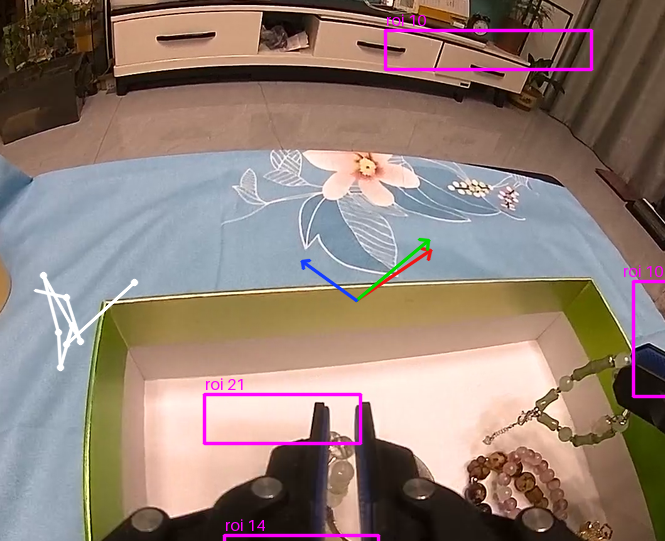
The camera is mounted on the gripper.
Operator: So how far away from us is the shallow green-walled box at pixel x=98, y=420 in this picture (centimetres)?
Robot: 11.5
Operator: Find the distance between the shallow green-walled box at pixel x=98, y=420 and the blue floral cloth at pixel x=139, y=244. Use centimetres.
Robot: 16.8
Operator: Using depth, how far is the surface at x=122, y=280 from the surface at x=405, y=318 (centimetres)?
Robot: 18.4
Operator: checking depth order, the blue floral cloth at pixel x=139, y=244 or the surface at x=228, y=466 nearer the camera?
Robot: surface at x=228, y=466
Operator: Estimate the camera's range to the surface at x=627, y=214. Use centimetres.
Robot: 151.8
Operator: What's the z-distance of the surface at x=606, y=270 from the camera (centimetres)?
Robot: 35.3
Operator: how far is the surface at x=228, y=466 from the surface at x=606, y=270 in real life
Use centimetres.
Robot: 41.6
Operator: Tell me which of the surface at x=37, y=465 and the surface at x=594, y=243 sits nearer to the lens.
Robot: surface at x=37, y=465
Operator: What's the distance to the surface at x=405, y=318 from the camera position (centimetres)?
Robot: 19.3
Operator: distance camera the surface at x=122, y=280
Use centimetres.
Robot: 23.3
